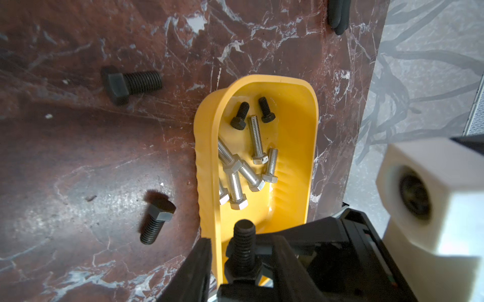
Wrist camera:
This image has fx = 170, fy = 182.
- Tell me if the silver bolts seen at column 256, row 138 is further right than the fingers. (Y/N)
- Y.
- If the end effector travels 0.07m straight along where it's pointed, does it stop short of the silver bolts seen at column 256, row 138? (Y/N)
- Y.
